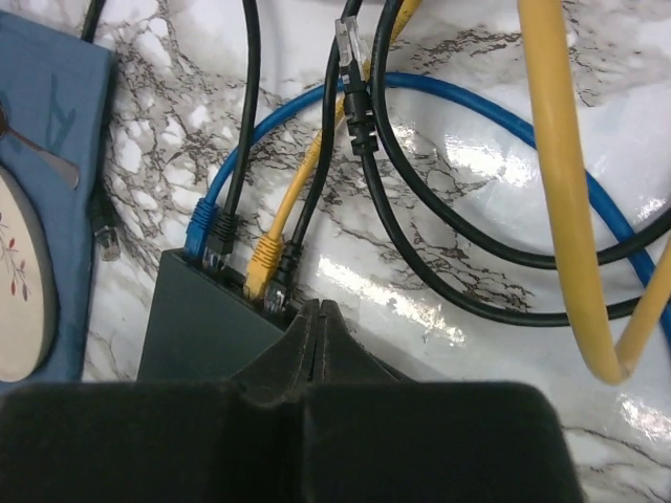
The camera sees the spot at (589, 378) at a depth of sixteen centimetres.
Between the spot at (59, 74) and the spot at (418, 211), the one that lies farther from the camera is the spot at (59, 74).
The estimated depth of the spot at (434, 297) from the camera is eighteen centimetres.
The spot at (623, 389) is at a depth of fifteen centimetres.
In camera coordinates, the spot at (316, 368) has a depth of eight centimetres.
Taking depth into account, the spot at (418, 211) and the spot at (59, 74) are twenty-seven centimetres apart.
